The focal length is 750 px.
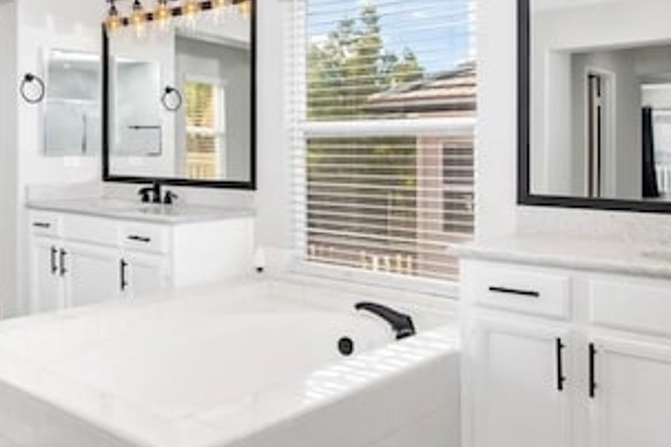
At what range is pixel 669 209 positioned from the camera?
2.70 metres

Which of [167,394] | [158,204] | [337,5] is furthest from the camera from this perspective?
[158,204]

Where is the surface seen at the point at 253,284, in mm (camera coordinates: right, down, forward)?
(-403, 289, 3611)

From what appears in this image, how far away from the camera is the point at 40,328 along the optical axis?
104 inches

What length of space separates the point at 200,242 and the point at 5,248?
1692mm

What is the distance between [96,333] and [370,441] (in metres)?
1.19

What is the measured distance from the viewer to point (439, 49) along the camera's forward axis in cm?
328

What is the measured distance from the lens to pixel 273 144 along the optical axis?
3883mm

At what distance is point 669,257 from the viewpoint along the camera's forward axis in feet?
8.07

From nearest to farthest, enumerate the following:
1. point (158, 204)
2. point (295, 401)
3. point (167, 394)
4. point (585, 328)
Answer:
point (295, 401) → point (585, 328) → point (167, 394) → point (158, 204)

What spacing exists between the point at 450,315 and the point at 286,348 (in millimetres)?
704

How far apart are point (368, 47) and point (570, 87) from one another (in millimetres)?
996

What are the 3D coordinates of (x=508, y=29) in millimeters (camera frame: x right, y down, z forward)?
(674, -774, 3044)

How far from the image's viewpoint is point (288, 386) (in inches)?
83.9

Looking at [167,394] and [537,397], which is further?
[167,394]

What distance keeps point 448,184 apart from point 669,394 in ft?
4.30

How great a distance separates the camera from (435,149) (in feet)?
11.0

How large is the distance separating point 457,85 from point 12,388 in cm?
214

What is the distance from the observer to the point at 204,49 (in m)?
4.16

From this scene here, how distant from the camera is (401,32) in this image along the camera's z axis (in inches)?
134

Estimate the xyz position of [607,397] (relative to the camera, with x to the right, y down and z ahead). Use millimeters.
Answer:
(781, 501, 2353)

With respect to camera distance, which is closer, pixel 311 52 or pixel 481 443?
pixel 481 443

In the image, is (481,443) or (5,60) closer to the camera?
(481,443)
